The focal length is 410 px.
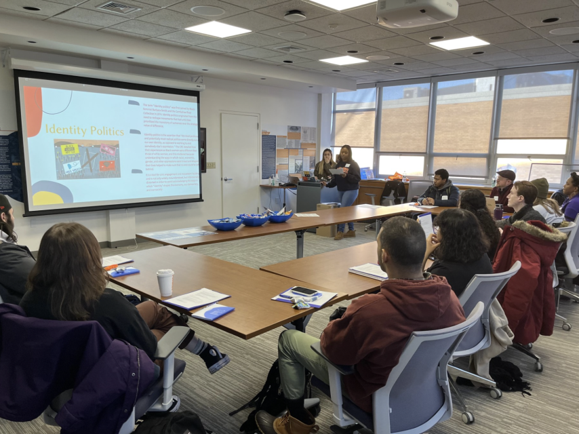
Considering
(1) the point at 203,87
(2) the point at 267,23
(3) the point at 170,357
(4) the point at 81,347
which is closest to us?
(4) the point at 81,347

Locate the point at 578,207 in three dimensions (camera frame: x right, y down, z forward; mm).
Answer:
(3085, -98, 4324)

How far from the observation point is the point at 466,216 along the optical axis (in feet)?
7.24

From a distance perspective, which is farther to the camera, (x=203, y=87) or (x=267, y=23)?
(x=203, y=87)

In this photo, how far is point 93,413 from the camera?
1351 millimetres

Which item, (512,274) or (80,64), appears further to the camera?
(80,64)

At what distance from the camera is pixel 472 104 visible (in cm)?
764

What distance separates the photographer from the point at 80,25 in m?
4.80

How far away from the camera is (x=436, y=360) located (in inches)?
60.2

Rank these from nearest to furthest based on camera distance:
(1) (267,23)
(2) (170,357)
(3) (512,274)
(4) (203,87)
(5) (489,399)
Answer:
(2) (170,357), (3) (512,274), (5) (489,399), (1) (267,23), (4) (203,87)

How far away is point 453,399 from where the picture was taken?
8.14ft

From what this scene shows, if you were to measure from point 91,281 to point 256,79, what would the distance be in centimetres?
642

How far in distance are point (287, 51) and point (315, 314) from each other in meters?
4.05

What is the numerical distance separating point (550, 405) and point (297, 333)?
5.72 ft

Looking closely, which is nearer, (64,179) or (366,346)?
(366,346)

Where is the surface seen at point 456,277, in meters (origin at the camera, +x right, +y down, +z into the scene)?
(0.90, 0.33, 2.19)

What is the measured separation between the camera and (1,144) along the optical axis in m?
5.11

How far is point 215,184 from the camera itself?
24.9 feet

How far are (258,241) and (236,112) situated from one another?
8.36 feet

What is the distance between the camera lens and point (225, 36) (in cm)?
525

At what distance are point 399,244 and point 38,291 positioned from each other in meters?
1.38

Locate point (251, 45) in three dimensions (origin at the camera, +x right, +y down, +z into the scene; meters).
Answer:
(-0.53, -2.41, 5.68)

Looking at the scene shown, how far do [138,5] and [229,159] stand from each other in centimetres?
381
